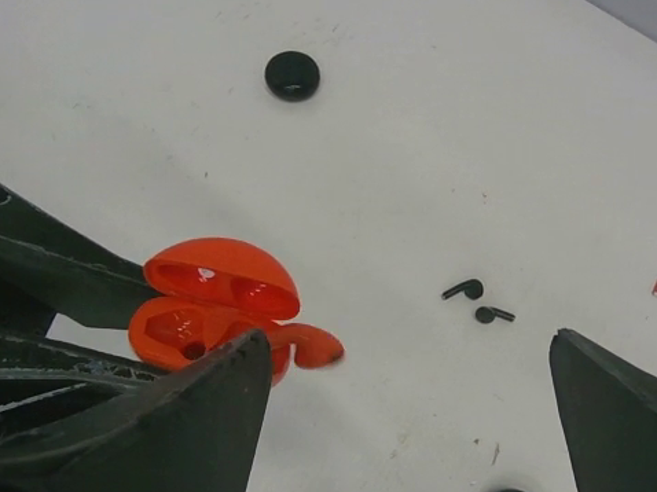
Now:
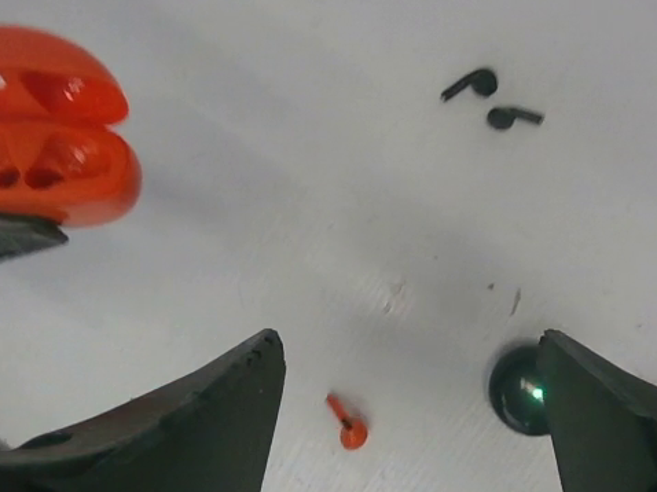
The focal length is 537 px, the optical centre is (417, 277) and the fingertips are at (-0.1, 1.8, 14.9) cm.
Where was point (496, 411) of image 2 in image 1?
out of view
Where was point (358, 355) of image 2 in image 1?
out of view
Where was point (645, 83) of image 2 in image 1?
[582, 300]
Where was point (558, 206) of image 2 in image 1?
[526, 382]
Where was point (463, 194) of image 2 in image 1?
[457, 368]
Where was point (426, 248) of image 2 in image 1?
[427, 406]
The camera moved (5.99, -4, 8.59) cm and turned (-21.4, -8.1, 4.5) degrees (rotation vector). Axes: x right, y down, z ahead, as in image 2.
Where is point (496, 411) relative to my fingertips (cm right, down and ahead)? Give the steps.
Same point in image 1: out of view, so can't triangulate
Estimated depth ≈ 28.9 cm
Right of the camera = (x - centre x) × depth / focal length = (496 - 417) × 28.9 / 537 = 4.3 cm
Down from the camera = (y - centre y) × depth / focal length = (411 - 277) × 28.9 / 537 = 7.2 cm
Offset = (right, down, depth) - fingertips = (4.3, 7.2, 28.9) - (-0.1, 1.8, 14.9) = (4.4, 5.4, 14.0) cm
Between the fingers? no
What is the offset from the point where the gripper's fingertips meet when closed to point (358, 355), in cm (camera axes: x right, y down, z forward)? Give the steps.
Same point in image 1: out of view, so can't triangulate
Estimated depth ≈ 30.5 cm
Right of the camera = (x - centre x) × depth / focal length = (358 - 417) × 30.5 / 537 = -3.4 cm
Down from the camera = (y - centre y) × depth / focal length = (355 - 277) × 30.5 / 537 = 4.4 cm
Offset = (right, down, depth) - fingertips = (-3.4, 4.4, 30.5) - (-0.1, 1.8, 14.9) = (-3.3, 2.6, 15.6) cm
Between the fingers? no
